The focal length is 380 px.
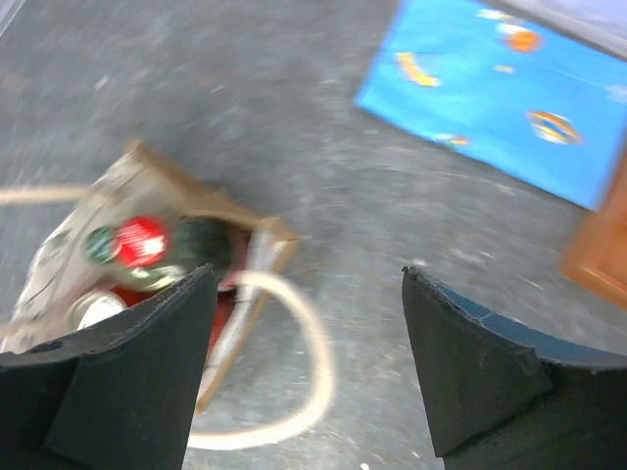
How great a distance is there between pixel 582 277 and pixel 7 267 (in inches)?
25.03

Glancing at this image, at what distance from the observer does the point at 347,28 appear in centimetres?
46.1

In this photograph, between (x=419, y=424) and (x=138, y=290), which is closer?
(x=138, y=290)

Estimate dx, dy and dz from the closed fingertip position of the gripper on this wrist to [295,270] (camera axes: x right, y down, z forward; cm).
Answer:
(-1.8, 2.2, 27.8)

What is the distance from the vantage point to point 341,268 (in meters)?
0.426

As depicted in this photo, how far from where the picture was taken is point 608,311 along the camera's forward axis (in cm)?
41.1

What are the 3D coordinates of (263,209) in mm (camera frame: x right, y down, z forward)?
(-57, -31, 438)

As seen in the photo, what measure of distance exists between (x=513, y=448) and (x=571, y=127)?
18.28 inches

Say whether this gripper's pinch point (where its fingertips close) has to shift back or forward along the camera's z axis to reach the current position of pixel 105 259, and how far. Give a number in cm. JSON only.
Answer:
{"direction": "forward", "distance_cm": 11.4}

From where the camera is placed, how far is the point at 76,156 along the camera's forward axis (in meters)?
0.453

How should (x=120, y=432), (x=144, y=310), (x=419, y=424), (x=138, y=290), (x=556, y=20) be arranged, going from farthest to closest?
1. (x=556, y=20)
2. (x=419, y=424)
3. (x=138, y=290)
4. (x=144, y=310)
5. (x=120, y=432)

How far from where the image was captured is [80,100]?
46.2cm

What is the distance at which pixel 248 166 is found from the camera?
0.444 meters

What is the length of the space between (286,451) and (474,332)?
1.276 feet

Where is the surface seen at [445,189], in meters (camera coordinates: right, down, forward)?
(0.150, -0.053, 0.433)

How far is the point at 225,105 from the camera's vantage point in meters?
0.454

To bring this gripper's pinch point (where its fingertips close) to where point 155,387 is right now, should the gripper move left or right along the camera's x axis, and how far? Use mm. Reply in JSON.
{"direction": "left", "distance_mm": 37}

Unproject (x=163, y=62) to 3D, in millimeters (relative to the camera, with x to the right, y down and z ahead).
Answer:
(-184, -213, 464)

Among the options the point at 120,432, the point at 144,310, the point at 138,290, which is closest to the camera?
the point at 120,432

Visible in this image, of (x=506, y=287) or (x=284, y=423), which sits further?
(x=506, y=287)

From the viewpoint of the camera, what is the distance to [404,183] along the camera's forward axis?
43.5 centimetres

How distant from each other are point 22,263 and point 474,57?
1.898 feet

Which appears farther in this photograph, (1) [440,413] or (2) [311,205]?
(2) [311,205]

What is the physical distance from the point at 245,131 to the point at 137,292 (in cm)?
22.1

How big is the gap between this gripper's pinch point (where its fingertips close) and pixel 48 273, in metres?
0.244

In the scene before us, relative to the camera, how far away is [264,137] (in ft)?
1.469

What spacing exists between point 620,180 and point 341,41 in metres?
0.345
